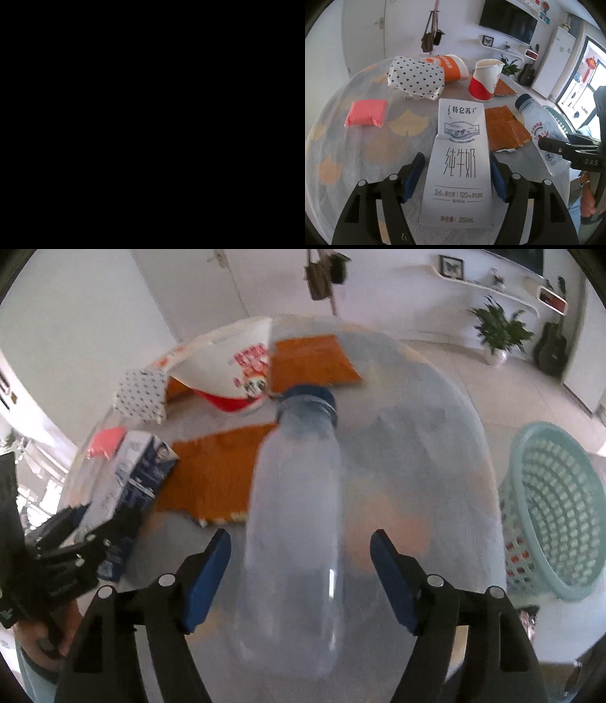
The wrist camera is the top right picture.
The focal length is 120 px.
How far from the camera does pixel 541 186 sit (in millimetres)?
58

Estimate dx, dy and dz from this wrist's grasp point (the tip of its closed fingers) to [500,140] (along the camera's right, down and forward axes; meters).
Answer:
(0.058, -0.015, 0.009)

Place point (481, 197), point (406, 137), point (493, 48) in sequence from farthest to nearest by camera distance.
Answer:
point (493, 48) > point (406, 137) > point (481, 197)

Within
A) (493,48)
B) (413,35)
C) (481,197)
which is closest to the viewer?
(481,197)

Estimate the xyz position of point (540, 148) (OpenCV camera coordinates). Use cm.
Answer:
(11.6, 3.2, 12.4)

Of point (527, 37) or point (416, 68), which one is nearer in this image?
point (416, 68)

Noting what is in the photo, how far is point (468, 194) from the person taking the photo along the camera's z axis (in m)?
0.072

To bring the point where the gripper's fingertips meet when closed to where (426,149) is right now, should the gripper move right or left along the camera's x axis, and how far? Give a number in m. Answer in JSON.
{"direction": "left", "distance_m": 0.029}

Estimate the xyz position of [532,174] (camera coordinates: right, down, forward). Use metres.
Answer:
(0.099, 0.064, 0.115)

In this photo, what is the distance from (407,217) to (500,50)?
6.607ft

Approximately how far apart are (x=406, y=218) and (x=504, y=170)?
92 millimetres

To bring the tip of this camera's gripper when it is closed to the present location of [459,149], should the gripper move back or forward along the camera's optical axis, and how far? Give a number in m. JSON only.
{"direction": "back", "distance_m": 0.036}

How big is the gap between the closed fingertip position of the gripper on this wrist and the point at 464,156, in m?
0.041

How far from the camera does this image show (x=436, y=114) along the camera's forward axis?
14.8 cm

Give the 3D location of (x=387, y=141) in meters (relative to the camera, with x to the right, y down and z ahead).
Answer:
(-0.075, 0.018, 0.110)

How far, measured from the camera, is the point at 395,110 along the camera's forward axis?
0.458 ft

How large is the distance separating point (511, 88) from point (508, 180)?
0.799ft

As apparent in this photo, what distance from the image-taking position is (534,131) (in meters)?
0.148

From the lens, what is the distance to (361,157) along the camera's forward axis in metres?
0.090

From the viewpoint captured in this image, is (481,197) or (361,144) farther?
(361,144)

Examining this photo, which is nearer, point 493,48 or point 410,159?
point 410,159

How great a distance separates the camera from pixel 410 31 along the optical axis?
3.583 feet

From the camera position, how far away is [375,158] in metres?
0.094

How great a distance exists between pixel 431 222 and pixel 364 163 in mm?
89

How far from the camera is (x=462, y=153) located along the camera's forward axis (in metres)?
0.092

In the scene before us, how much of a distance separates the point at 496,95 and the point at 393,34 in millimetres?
1721

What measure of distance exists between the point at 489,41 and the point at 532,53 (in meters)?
0.925
